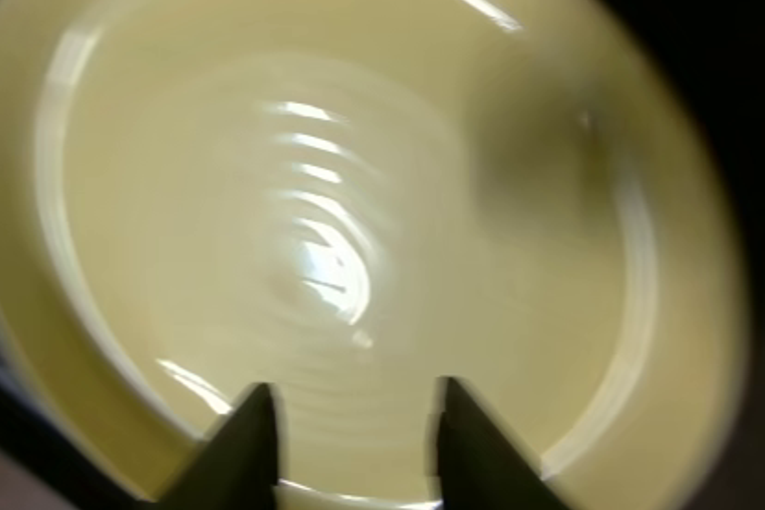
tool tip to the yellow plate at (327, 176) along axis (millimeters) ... 62
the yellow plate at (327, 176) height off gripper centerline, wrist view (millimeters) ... up by 19
